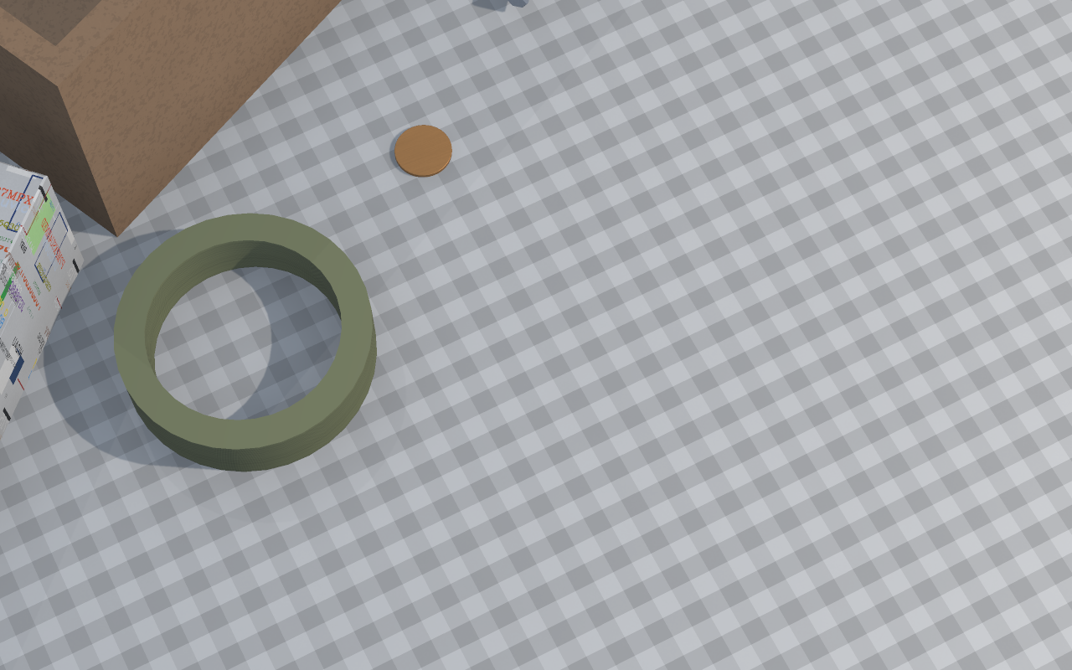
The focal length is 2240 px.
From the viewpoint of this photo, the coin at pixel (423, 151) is 92.1 centimeters away.
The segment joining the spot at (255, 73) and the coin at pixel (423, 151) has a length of 7.7 centimeters.
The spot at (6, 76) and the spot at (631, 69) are 26.0 centimeters apart.
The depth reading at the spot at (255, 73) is 92.5 centimeters.
